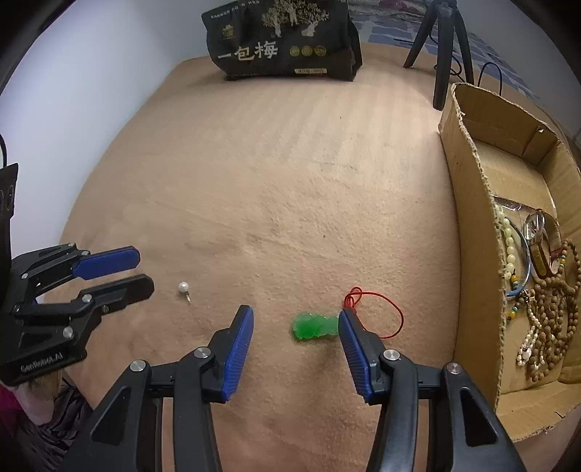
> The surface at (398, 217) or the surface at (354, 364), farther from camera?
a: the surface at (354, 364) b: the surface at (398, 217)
b
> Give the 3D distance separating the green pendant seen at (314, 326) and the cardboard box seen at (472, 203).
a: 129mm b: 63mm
a
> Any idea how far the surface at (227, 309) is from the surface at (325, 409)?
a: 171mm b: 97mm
b
